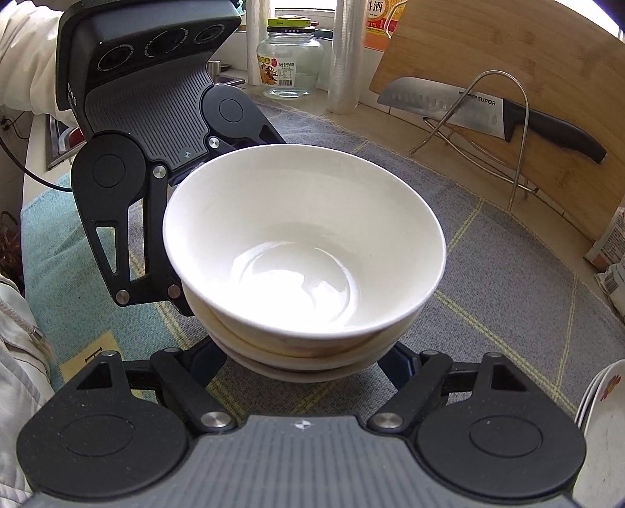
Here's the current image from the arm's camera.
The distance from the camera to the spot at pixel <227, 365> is 6.4 inches.
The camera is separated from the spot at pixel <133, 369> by 3.4 inches.
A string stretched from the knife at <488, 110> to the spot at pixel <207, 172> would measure 12.3 inches.
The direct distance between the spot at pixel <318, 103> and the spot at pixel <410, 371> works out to 18.4 inches.
